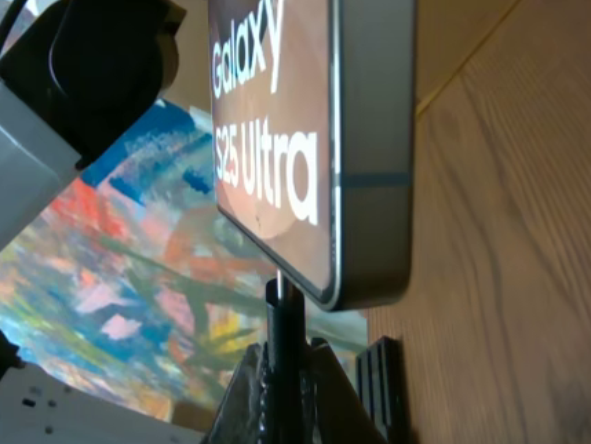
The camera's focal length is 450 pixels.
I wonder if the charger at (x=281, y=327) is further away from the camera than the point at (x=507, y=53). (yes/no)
no

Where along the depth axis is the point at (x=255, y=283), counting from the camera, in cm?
109.5

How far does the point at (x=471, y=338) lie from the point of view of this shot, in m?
0.431

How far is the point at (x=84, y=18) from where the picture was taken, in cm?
17.7

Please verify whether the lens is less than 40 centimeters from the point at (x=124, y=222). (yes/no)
no

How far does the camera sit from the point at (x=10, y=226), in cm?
21.9

